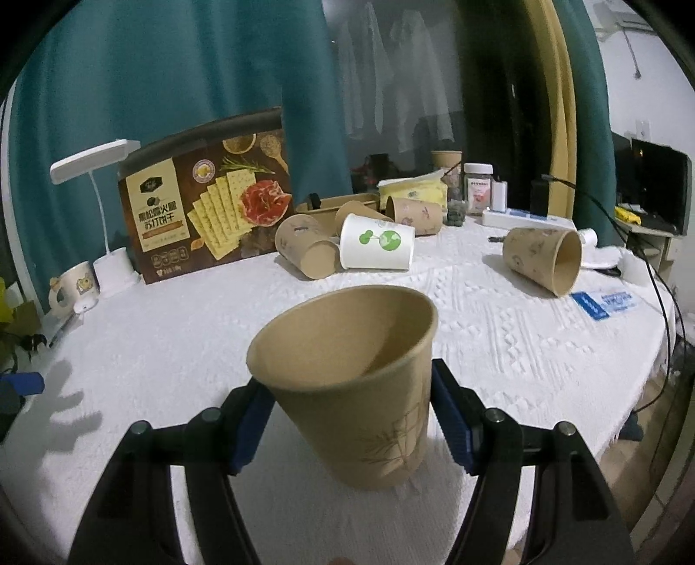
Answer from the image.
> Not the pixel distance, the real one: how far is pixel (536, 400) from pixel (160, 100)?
747mm.
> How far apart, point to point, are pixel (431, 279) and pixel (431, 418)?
187mm.
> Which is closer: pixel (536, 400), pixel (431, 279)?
Pixel (536, 400).
